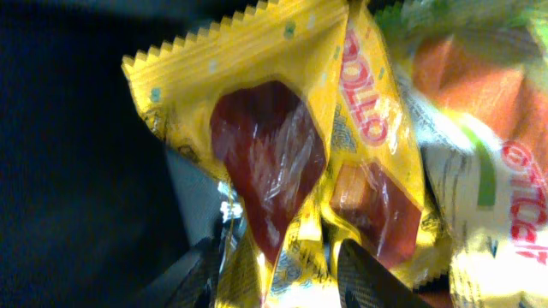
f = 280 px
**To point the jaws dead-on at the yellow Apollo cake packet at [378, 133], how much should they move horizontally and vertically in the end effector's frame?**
3.1 centimeters to the right; 4.2 centimeters up

